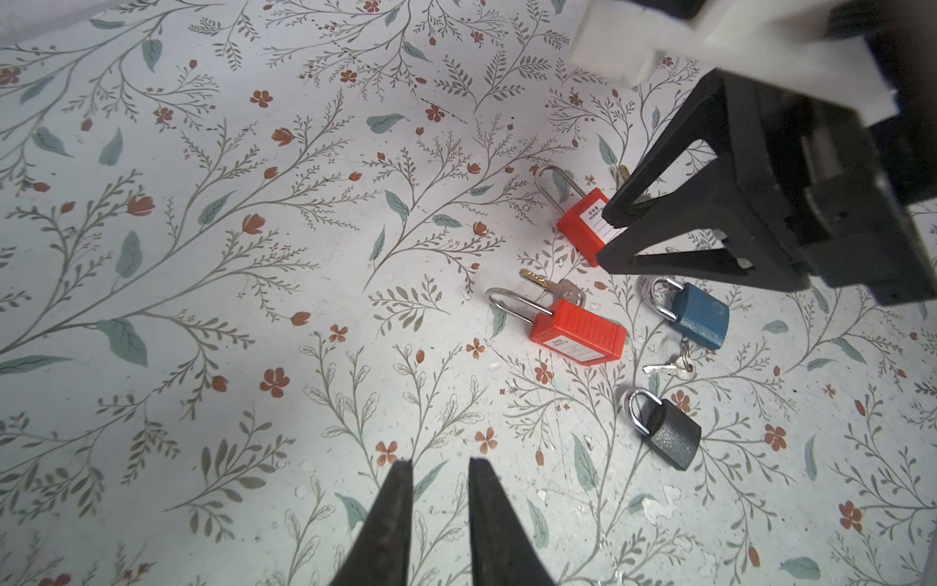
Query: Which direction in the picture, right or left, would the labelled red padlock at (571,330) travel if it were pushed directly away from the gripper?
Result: right
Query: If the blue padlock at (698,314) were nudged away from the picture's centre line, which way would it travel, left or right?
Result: right
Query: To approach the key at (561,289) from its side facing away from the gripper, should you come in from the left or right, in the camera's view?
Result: right
